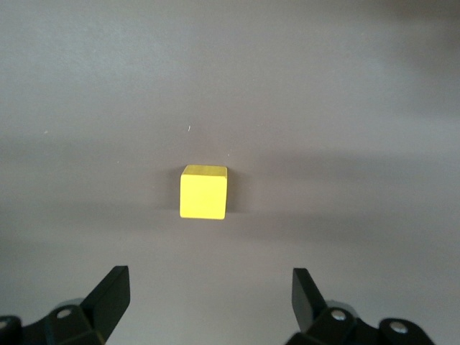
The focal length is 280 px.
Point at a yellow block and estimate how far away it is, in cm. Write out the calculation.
Position in the image: (203, 192)
Edge pixels: (180, 191), (227, 192)
Apparent span = sqrt((227 - 180)**2 + (192 - 191)**2) = 47 px
Physical span ~ 5.1 cm
Depth = focal length * physical span / apparent span = 280 * 5.1 / 47 = 30.4 cm
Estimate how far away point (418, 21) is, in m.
0.298
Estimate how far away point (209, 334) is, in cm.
40.5
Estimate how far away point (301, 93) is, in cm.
31.8
